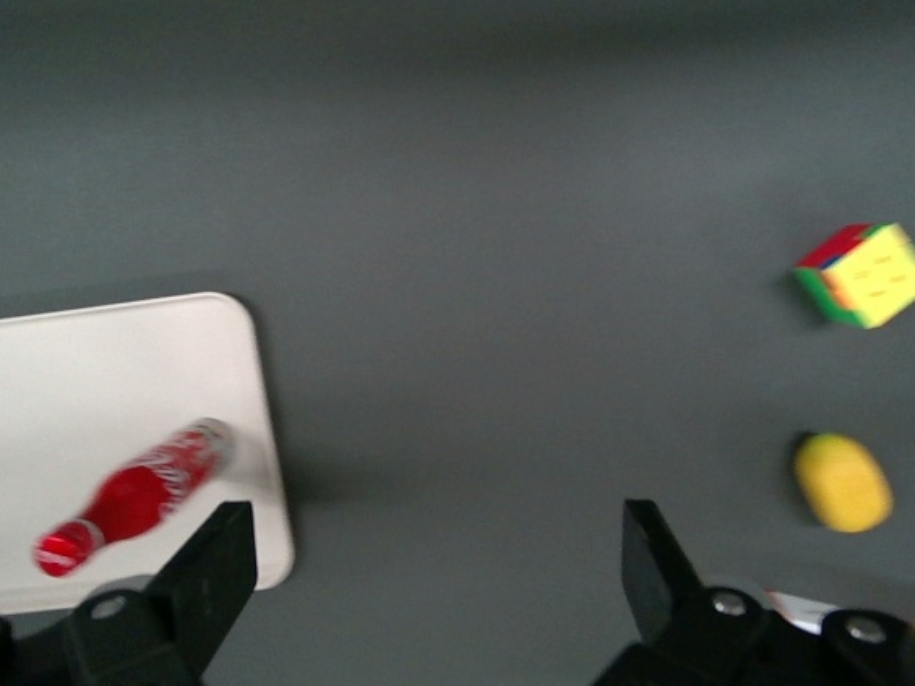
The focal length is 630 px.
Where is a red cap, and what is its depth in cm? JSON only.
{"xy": [62, 548], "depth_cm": 35.4}
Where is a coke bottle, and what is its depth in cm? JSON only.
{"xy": [145, 490], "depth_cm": 41.6}
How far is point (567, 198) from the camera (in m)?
0.512
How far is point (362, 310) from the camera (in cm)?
52.8
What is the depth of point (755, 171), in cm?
50.3
